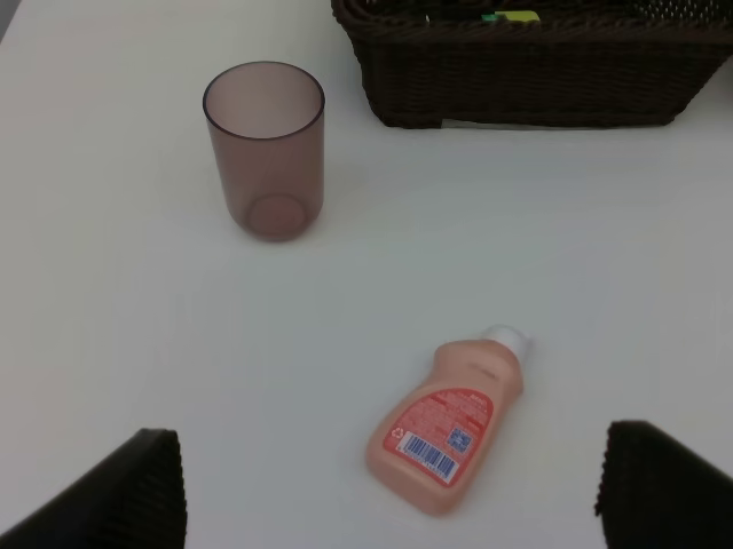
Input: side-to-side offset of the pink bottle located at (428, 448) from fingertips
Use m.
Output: right 0.027 meters
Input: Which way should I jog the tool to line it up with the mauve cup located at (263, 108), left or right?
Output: left
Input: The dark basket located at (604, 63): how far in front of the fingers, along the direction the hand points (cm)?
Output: 39.1 centimeters
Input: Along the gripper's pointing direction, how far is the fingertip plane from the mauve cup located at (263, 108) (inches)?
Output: 13.6 inches
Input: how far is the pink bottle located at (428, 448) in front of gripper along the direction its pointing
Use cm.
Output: 19.0 centimeters
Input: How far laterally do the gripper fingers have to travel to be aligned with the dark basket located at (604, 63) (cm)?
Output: right 15.6 centimeters
